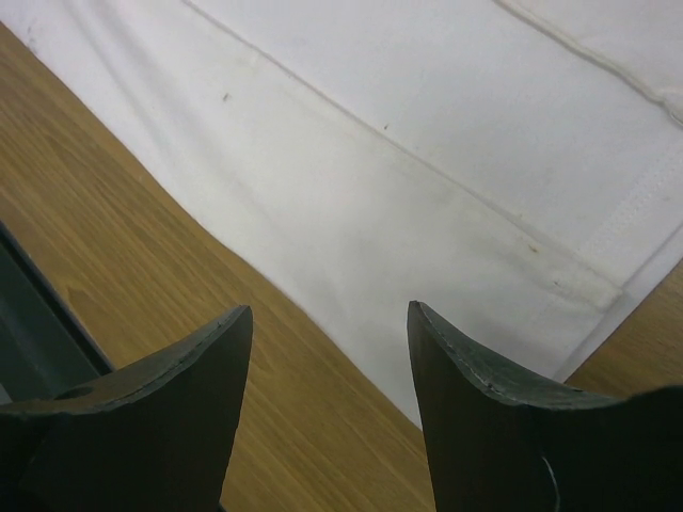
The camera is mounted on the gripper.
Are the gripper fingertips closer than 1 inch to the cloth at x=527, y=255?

no

